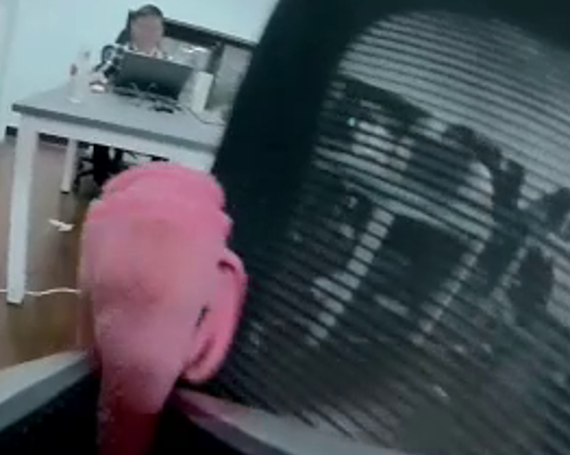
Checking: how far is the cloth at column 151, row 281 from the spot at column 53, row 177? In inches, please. 90.5in
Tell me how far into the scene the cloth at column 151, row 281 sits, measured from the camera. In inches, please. 2.9in
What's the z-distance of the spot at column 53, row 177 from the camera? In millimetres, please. 1794mm
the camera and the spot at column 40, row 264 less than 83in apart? Yes
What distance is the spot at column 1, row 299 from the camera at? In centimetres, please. 84.9cm
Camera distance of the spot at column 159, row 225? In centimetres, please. 7.6cm
